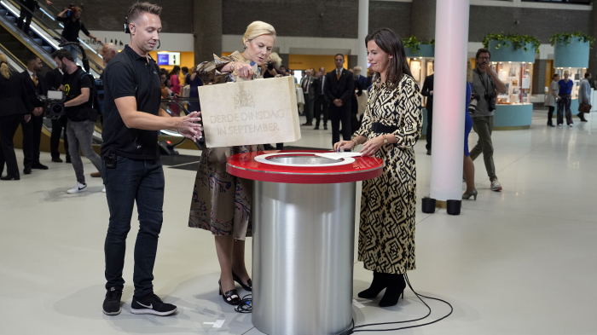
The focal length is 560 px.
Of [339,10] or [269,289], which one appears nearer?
[269,289]

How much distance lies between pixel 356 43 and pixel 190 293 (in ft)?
69.5

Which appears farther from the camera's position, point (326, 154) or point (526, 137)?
point (526, 137)

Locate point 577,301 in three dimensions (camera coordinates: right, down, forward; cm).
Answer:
(164, 78, 330)

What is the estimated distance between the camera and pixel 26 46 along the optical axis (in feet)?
35.6

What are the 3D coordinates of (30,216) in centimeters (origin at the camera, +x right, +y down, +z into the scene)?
(-250, 45, 524)

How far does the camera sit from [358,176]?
254 cm

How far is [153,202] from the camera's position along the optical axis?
3.02 m

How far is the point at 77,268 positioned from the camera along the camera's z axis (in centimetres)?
380

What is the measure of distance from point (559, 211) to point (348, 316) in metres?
3.62

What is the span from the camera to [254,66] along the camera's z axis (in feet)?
9.98

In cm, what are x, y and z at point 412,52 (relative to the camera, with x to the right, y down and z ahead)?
(277, -280, 1373)

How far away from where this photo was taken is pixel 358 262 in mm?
4075

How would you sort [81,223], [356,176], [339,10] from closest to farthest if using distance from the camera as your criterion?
[356,176] < [81,223] < [339,10]

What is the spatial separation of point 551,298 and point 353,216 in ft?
4.71

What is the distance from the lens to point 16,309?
3116mm

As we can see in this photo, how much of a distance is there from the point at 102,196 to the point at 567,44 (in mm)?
16050

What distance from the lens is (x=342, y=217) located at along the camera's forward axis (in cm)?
271

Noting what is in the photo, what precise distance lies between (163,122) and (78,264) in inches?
67.9

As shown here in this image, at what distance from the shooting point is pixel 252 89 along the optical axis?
2.68 metres

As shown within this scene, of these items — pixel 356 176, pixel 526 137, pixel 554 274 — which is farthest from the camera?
pixel 526 137

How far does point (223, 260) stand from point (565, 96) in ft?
48.5

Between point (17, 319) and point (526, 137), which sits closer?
point (17, 319)
